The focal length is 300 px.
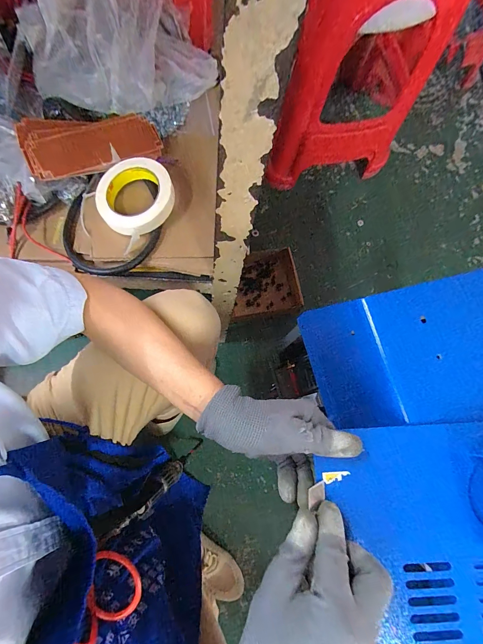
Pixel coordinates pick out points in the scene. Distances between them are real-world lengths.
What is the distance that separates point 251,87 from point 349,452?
276mm

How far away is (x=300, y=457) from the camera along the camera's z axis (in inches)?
11.67

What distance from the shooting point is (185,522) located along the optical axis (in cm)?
56.5

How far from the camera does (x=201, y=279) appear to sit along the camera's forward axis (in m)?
0.46

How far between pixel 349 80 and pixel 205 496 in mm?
1199

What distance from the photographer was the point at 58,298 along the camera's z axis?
268 millimetres

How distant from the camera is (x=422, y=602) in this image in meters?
0.24

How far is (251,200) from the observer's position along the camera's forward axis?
292mm

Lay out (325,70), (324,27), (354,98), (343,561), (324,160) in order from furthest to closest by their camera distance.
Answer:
(354,98), (324,160), (325,70), (324,27), (343,561)

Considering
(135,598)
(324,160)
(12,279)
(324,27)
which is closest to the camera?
(12,279)

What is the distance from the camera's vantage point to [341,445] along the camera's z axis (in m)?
0.26

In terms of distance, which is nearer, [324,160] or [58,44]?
[58,44]

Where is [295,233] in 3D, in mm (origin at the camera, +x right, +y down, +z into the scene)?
(147, -244, 946)

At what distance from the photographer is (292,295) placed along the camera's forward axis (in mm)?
862

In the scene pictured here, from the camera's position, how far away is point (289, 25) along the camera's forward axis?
6.86 inches

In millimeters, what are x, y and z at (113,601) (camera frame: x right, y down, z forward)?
(-178, 389, 351)

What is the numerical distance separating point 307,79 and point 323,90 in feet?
0.19

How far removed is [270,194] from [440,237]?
0.52 metres

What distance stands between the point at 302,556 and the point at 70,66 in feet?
2.25

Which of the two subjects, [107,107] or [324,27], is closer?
[107,107]

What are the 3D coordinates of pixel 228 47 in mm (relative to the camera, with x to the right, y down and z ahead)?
(-10, -146, 184)

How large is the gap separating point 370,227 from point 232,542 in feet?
3.08

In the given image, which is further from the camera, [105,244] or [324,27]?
[324,27]
